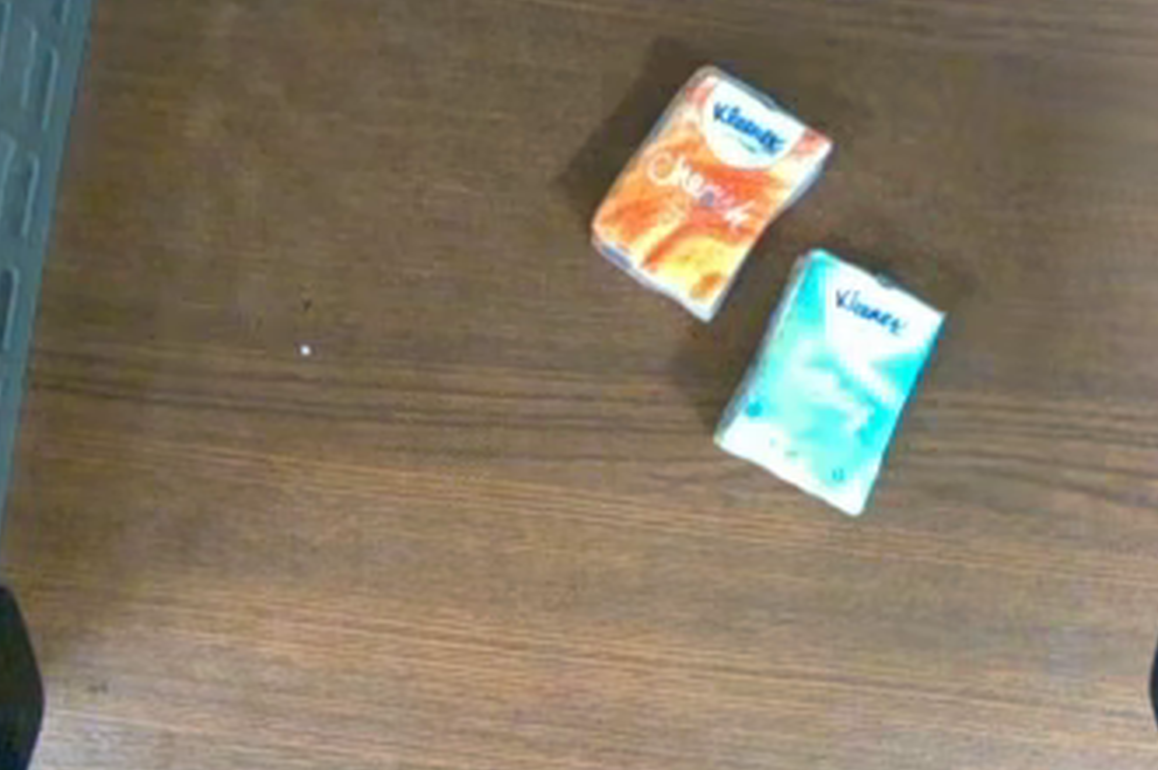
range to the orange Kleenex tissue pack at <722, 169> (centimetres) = 40
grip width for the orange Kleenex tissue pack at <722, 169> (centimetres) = 5
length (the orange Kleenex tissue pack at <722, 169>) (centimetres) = 8
